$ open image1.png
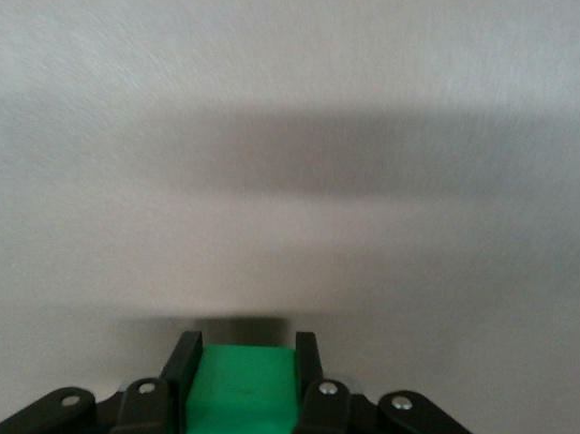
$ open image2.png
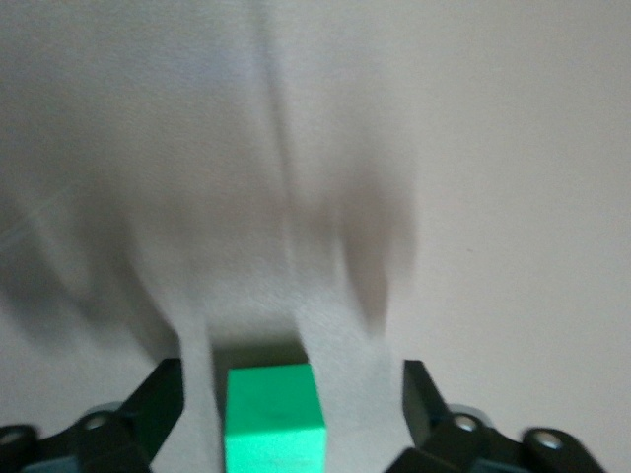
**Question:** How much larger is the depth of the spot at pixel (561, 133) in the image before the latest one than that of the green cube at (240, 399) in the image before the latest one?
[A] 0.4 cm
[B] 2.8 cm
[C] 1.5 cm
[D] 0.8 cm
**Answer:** [B] 2.8 cm

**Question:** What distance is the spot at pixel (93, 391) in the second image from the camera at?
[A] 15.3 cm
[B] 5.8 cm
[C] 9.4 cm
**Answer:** [A] 15.3 cm

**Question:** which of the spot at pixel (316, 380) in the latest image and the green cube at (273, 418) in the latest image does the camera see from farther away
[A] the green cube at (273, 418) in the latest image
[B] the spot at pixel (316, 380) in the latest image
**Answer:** [B] the spot at pixel (316, 380) in the latest image

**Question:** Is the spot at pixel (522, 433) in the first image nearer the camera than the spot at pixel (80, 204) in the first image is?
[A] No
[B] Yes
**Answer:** [A] No

